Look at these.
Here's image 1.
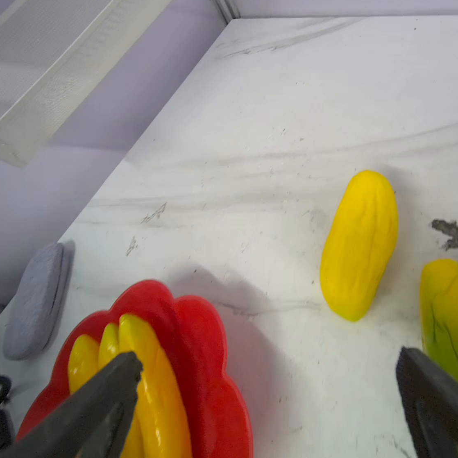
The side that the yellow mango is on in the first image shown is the right.
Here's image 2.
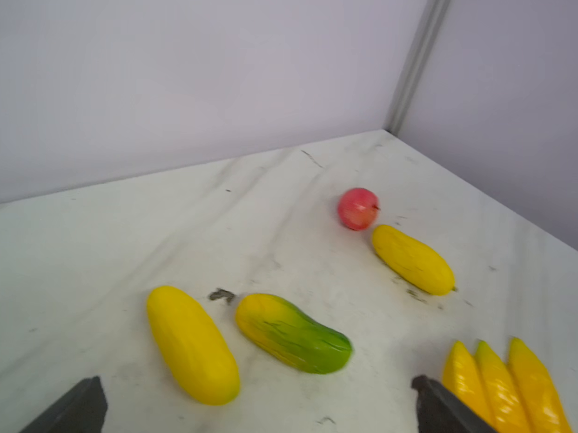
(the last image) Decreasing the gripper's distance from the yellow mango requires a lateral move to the left.
